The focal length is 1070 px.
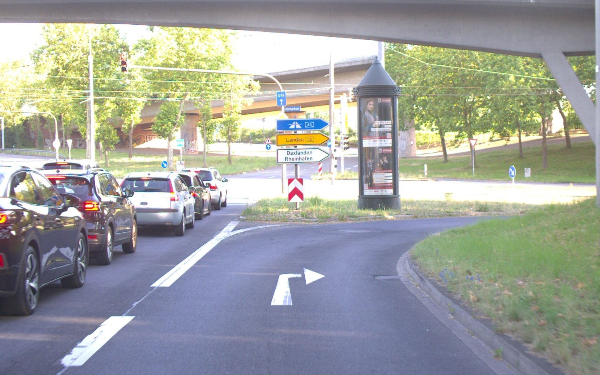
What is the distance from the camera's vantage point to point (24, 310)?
36.2 ft

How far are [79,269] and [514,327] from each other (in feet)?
21.5

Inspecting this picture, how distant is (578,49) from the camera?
27.9m

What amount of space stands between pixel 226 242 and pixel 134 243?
244cm

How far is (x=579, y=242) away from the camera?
51.1ft

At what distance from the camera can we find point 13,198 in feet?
34.5

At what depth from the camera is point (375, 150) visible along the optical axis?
123 ft

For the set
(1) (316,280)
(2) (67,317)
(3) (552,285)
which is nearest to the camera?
(2) (67,317)

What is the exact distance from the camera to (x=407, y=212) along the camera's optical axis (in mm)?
35752

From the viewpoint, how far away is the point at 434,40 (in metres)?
28.9

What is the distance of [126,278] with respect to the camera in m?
14.5

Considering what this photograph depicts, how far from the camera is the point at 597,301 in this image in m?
10.4

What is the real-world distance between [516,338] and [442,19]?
21.1 meters

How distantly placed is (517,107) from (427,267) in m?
65.7

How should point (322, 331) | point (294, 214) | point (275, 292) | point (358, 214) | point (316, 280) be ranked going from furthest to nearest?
point (358, 214)
point (294, 214)
point (316, 280)
point (275, 292)
point (322, 331)

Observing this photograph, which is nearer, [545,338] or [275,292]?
[545,338]

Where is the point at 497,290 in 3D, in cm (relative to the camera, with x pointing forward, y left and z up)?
(1147, -214, -114)

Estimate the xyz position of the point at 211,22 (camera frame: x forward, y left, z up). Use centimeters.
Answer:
(3094, 251, 461)

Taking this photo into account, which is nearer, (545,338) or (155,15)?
(545,338)

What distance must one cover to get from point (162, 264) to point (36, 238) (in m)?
5.51

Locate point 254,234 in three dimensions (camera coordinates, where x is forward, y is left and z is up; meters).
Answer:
(24.95, 1.02, -1.17)

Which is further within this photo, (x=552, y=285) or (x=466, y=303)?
(x=552, y=285)

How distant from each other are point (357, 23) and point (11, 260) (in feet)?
66.2
